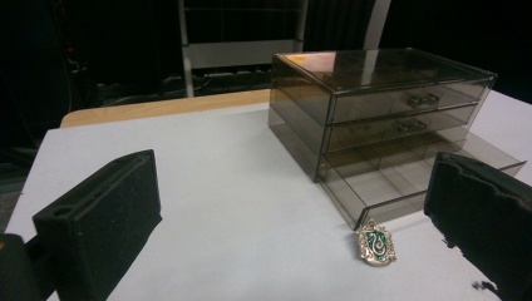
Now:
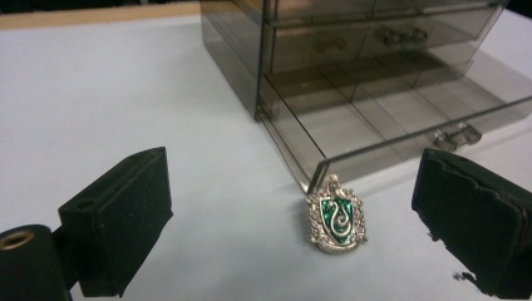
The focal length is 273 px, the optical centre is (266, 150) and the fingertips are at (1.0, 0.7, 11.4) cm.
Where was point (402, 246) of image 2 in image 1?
[420, 264]
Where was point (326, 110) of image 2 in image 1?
[362, 175]
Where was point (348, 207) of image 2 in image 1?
[382, 237]
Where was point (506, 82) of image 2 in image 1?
[491, 154]
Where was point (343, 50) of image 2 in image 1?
[372, 136]
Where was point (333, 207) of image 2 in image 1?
[372, 237]
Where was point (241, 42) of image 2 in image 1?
[303, 129]
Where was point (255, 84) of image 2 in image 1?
[316, 159]
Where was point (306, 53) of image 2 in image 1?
[349, 139]
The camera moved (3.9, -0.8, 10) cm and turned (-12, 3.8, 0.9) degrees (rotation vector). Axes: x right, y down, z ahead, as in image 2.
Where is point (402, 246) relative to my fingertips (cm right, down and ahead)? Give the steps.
Same point in image 1: (420, 264)
Lens distortion: small
Corrected for the turn = (420, 264) rotated by (12, -3.8, -0.9) degrees = (390, 197)
Shift in y = 197 - 246 = -49 px
Pixels from centre = 197 - 150 = 47 px
Depth = (focal length * move down - pixels from centre * move ahead) / shift = (273 * (-0.8) - 47 * 10) / (-49) = (-218.4 - 470) / (-49) = -688.4 / (-49) = 14.0 cm
Right of the camera = (x - centre x) * depth / focal length = (402 - 266) * 14.0 / 273 = 7.0 cm
Down from the camera = (y - centre y) * depth / focal length = (246 - 150) * 14.0 / 273 = 4.9 cm
From the fingertips = (right, down, depth) - fingertips = (7.0, 4.9, 14.0) - (1.0, 0.7, 11.4) = (6.0, 4.2, 2.6) cm
If I closed now, would that point be between the fingertips? no
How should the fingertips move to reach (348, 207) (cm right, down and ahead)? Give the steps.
Same point in image 1: (382, 237)
Lens distortion: small
Corrected for the turn = (382, 237) rotated by (12, -3.8, -0.9) degrees = (358, 174)
Shift in y = 174 - 207 = -33 px
Pixels from centre = 174 - 150 = 24 px
Depth = (focal length * move down - pixels from centre * move ahead) / shift = (273 * (-0.8) - 24 * 10) / (-33) = (-218.4 - 240) / (-33) = -458.4 / (-33) = 13.9 cm
Right of the camera = (x - centre x) * depth / focal length = (348 - 266) * 13.9 / 273 = 4.2 cm
Down from the camera = (y - centre y) * depth / focal length = (207 - 150) * 13.9 / 273 = 2.9 cm
From the fingertips = (right, down, depth) - fingertips = (4.2, 2.9, 13.9) - (1.0, 0.7, 11.4) = (3.2, 2.2, 2.5) cm
If I closed now, would that point be between the fingertips? no
